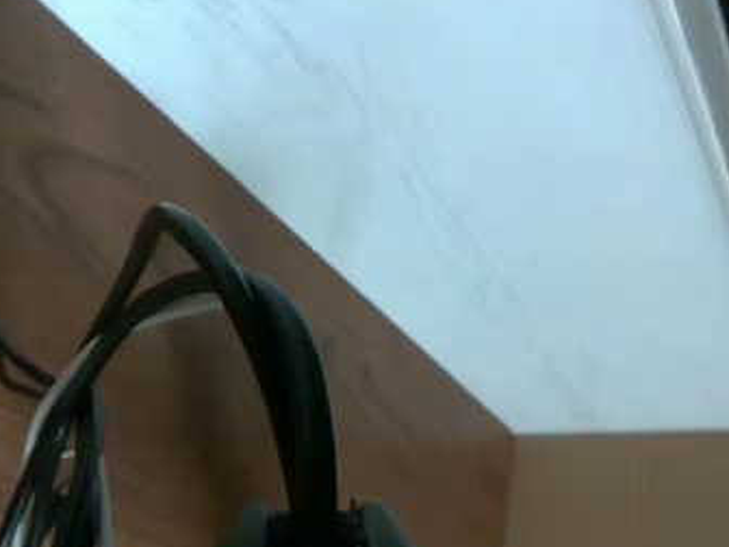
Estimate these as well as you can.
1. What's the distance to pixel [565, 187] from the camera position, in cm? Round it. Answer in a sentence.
From where the picture was taken, pixel [565, 187] is about 56 cm away.
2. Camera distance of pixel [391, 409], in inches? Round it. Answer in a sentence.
The distance between the lens and pixel [391, 409] is 31 in.
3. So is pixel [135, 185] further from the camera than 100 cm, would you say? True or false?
False.
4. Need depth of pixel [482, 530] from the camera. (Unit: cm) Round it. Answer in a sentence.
The depth of pixel [482, 530] is 92 cm.
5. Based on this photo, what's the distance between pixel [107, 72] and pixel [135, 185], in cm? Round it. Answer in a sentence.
The estimated distance from pixel [135, 185] to pixel [107, 72] is 9 cm.
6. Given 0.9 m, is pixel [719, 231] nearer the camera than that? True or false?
True.
